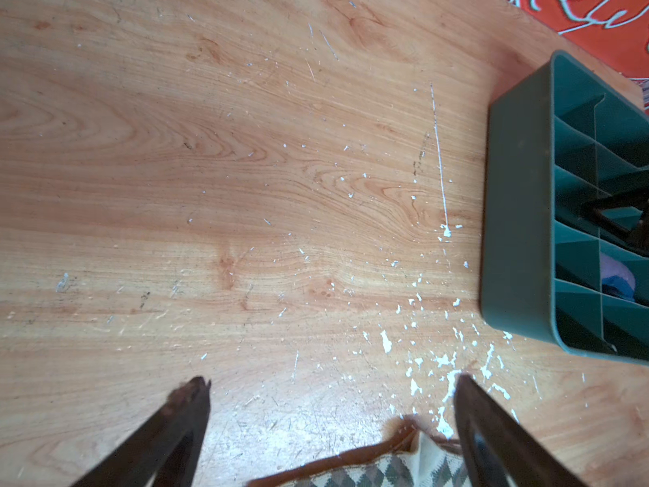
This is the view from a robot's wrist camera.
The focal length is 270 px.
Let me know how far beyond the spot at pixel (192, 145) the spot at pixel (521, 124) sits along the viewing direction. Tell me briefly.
Roughly 8.7 cm farther from the camera.
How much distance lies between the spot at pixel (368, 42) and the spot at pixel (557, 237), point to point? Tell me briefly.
Roughly 30.3 cm in a straight line.
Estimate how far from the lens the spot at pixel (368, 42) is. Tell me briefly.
About 30.4 cm.
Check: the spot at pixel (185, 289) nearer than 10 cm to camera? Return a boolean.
False
